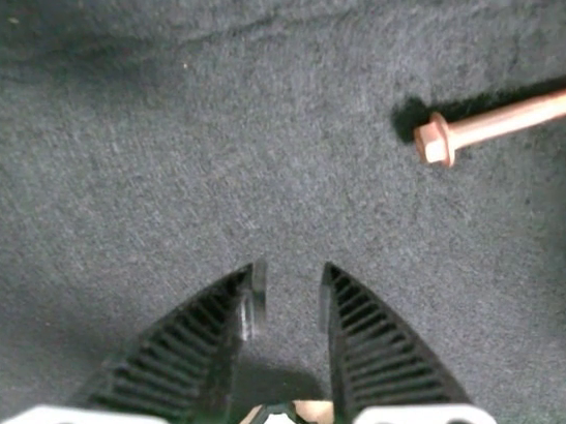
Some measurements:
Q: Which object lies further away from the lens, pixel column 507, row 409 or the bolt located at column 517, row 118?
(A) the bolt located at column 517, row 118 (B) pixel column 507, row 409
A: (B) pixel column 507, row 409
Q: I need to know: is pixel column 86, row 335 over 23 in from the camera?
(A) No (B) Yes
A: (A) No
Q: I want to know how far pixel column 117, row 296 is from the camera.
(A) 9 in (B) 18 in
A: (A) 9 in
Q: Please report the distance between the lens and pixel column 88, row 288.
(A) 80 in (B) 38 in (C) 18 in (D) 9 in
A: (D) 9 in
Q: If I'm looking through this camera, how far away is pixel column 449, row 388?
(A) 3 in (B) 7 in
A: (A) 3 in
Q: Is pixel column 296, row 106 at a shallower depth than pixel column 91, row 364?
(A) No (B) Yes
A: (B) Yes
